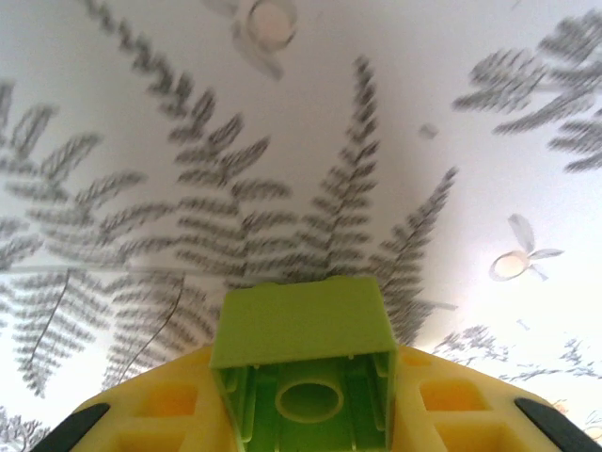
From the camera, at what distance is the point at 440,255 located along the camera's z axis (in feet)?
0.272

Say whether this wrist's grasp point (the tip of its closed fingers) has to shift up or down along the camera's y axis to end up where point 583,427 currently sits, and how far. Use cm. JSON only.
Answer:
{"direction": "down", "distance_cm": 3.3}

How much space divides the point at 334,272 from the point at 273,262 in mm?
14

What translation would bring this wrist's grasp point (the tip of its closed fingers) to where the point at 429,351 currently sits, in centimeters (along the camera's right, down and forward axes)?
(3.2, -0.1, 0.5)

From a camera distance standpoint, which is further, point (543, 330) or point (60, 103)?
point (543, 330)

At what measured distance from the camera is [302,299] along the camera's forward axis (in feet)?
0.248

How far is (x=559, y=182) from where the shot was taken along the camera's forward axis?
0.249 feet

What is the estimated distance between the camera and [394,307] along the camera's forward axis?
0.295 feet

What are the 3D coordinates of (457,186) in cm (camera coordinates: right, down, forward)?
(3.1, -0.8, 7.5)

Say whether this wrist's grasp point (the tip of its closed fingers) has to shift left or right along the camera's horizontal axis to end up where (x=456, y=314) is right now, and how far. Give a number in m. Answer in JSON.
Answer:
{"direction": "right", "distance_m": 0.037}

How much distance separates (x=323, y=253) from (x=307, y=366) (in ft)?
0.077

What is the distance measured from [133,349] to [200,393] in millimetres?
33

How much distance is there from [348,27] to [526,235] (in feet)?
0.195

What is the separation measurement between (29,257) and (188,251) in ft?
0.109

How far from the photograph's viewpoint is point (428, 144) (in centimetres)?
7.0

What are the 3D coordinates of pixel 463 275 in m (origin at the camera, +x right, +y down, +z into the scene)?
(0.038, 0.012, 0.086)

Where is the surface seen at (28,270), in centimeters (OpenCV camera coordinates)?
(-5.9, 0.9, 7.8)

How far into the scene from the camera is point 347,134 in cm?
6.8

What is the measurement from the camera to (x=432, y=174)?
73mm

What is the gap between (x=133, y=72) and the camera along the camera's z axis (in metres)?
0.060

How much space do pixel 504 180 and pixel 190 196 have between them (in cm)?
6.4

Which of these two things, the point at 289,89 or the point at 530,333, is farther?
the point at 530,333

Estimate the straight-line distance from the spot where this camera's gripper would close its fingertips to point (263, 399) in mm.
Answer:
17

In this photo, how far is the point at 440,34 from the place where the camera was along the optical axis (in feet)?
0.199
